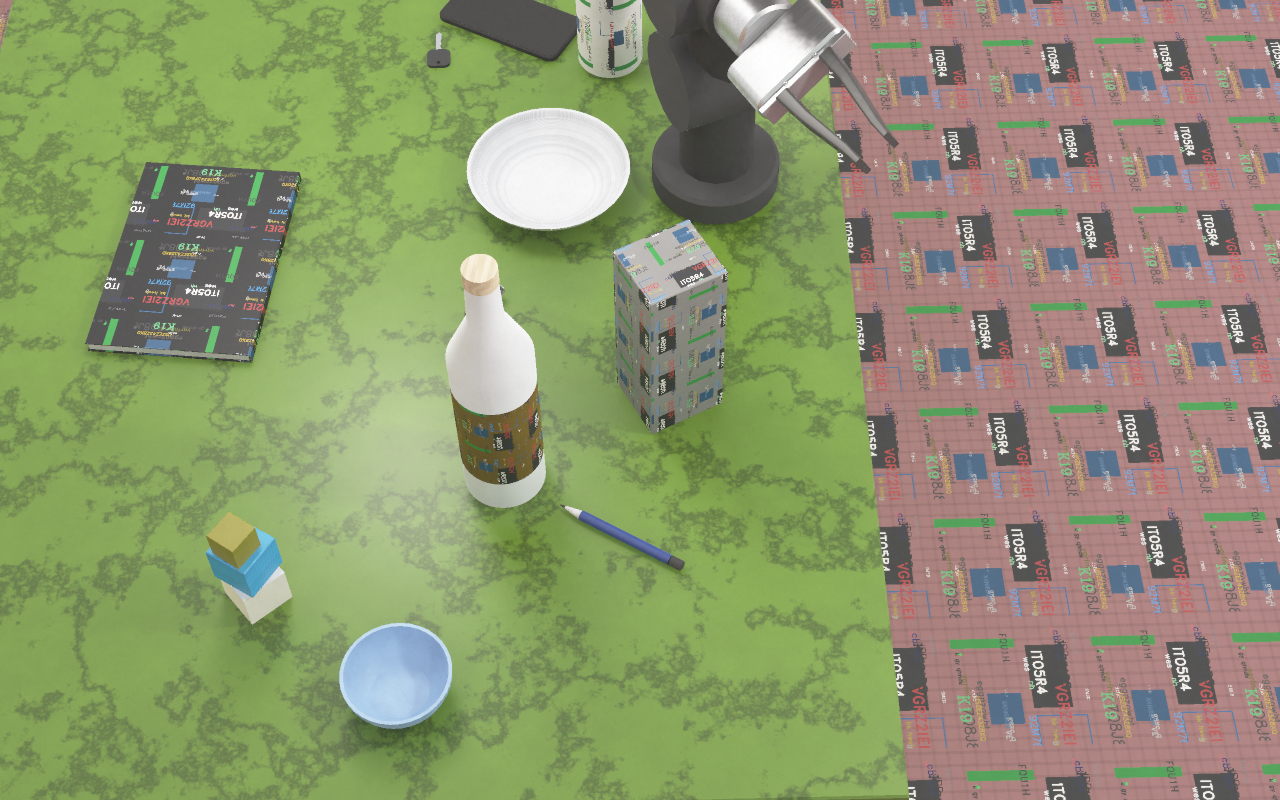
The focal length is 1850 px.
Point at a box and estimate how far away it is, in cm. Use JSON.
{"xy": [670, 325], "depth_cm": 162.3}
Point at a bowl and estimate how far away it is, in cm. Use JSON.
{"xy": [396, 675], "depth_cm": 159.8}
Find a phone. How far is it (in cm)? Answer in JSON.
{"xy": [515, 24], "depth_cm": 205.7}
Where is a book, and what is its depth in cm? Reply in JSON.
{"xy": [195, 263], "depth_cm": 185.7}
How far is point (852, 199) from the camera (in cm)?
300.0
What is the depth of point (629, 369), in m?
1.72
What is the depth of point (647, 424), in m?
1.75
